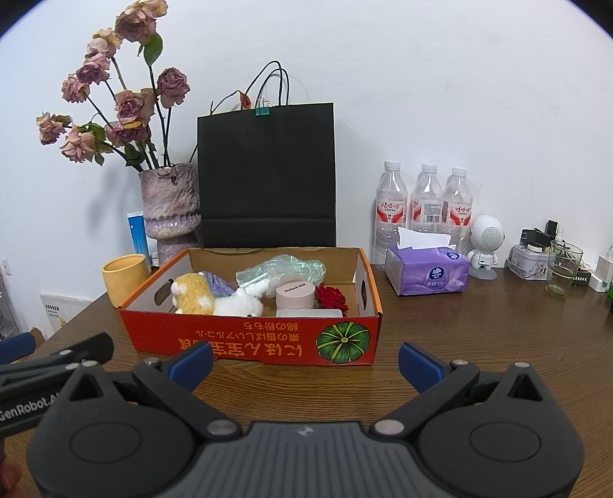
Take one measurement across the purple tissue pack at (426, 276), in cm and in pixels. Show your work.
True size ≈ 8.0 cm
Opposite edges: (426, 294), (428, 248)
Size in the image = sqrt((428 - 426)^2 + (294 - 248)^2) = 46 px
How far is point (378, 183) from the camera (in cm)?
56.1
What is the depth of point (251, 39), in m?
0.455
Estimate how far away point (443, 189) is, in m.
0.533
